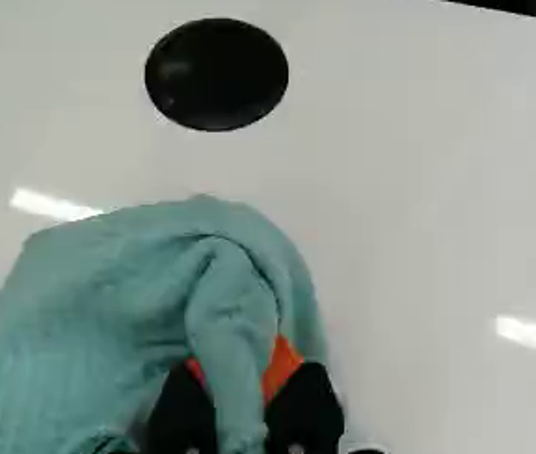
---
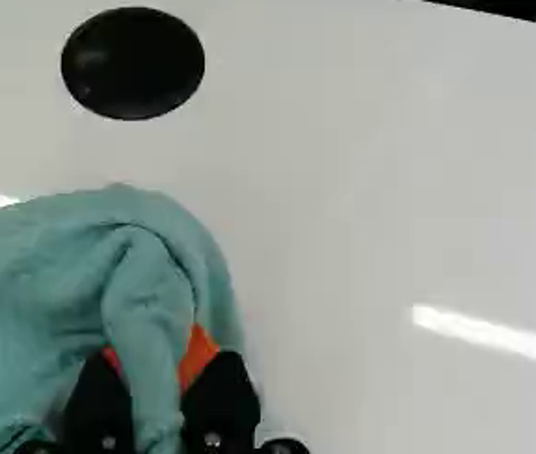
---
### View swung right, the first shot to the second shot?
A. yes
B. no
A

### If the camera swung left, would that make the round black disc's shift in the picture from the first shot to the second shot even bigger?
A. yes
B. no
B

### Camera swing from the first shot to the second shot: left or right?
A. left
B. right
B

